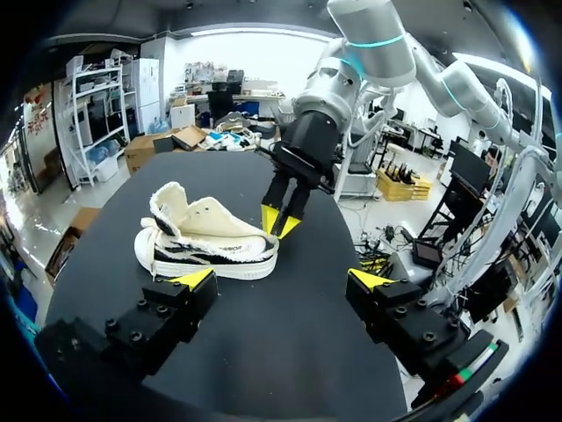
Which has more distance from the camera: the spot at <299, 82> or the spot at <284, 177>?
the spot at <299, 82>
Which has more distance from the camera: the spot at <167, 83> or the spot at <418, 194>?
the spot at <167, 83>
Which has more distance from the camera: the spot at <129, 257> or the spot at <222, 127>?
the spot at <222, 127>
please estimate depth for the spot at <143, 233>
roughly 0.8 ft
